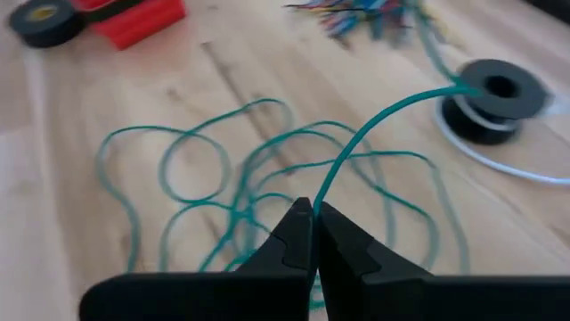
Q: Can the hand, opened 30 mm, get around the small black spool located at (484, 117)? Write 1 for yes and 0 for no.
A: 0
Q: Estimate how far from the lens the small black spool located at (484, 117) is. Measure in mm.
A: 223 mm
